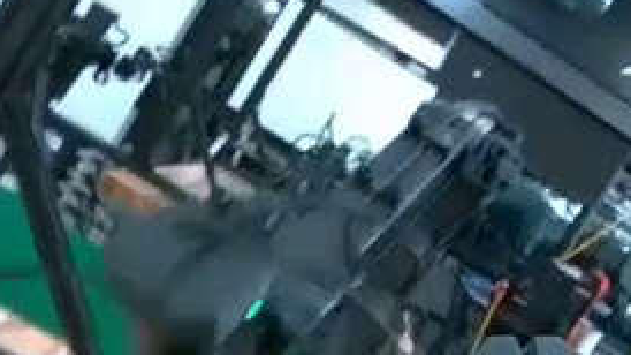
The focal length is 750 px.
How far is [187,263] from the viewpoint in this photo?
0.311 meters

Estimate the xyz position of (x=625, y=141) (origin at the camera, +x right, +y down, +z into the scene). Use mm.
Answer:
(1922, -235, 4474)

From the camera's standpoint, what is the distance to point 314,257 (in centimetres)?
42.1

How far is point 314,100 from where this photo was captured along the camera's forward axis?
481.2 cm

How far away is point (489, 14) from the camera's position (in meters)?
4.611

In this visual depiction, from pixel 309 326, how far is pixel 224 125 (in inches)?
120.23

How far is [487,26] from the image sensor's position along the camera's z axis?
4.613 metres

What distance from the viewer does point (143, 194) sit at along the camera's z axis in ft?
6.314

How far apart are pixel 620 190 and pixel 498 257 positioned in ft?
2.868

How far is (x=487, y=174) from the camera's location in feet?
1.777

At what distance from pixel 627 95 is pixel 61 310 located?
440.7cm

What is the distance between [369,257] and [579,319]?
428.6 centimetres

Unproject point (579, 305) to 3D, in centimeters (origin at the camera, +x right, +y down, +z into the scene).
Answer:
(159.4, 76.8, 433.7)

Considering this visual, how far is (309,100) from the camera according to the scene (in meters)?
4.816

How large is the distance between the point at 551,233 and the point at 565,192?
272 millimetres

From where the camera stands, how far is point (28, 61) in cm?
65.4

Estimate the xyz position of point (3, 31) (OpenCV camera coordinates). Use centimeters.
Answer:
(-23.4, -11.0, 65.0)

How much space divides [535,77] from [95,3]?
3047 millimetres
